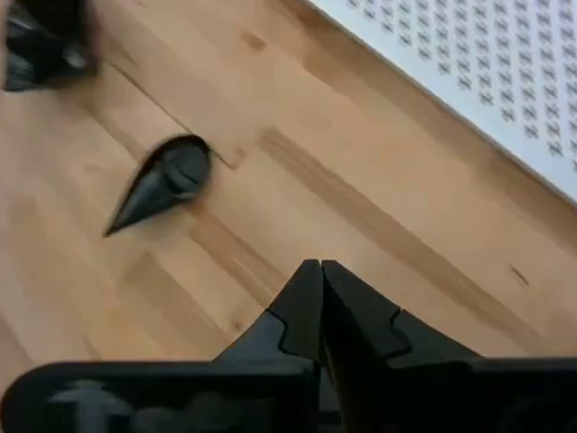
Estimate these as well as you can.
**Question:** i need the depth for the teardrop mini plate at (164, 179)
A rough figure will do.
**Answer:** Around 276 mm.

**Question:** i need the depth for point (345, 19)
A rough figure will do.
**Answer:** Around 262 mm.

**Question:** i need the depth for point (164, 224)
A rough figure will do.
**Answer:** Around 292 mm.

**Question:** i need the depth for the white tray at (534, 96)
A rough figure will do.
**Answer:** Around 222 mm.

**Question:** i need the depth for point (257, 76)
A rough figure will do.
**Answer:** Around 283 mm.

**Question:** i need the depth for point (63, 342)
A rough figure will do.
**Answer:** Around 308 mm.

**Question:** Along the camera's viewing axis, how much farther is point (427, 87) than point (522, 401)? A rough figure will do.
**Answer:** Around 204 mm.

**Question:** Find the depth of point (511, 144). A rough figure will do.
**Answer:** Around 222 mm.

